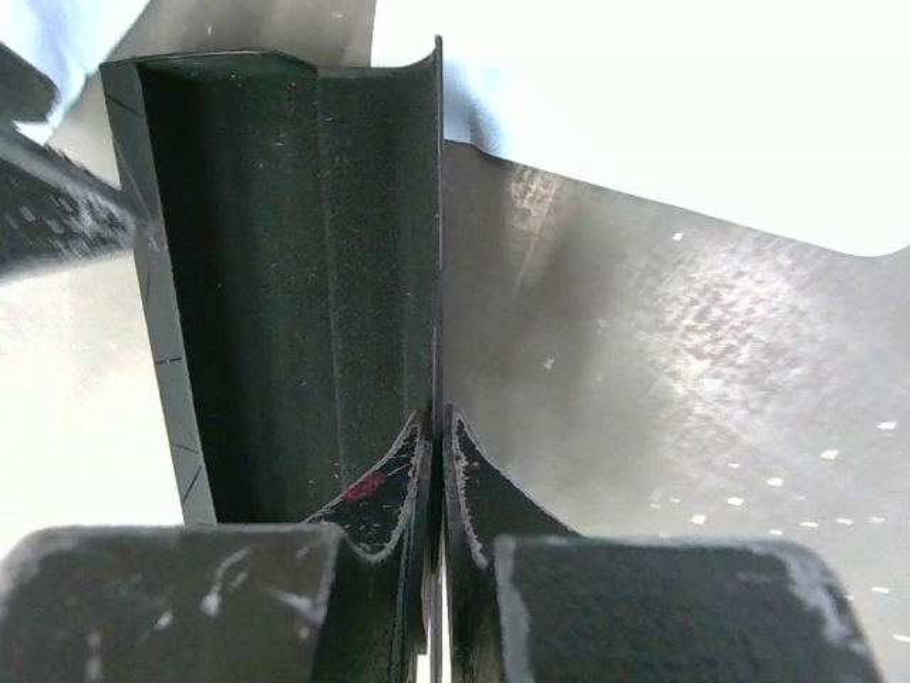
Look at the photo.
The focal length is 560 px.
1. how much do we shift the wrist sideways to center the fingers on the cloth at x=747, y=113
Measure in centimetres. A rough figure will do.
right 7cm
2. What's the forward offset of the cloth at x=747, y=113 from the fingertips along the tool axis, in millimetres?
43mm
